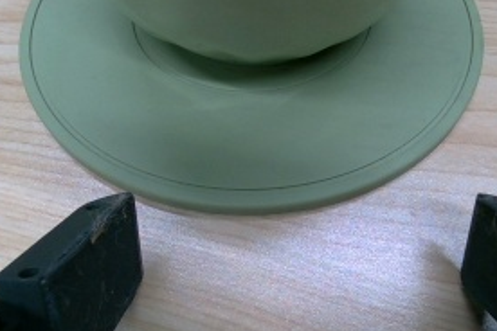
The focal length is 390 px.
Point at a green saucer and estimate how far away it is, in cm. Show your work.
Pixel: (249, 157)
Opposite edges: (31, 99), (469, 99)
Apparent span = 469 - 31 = 438 px
True span ≈ 13.7 cm
Distance from the camera = focal length · true span / apparent span = 390 · 13.7 / 438 = 12.2 cm
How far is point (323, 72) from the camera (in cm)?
12.5
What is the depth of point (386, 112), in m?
0.119
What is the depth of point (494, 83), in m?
0.130
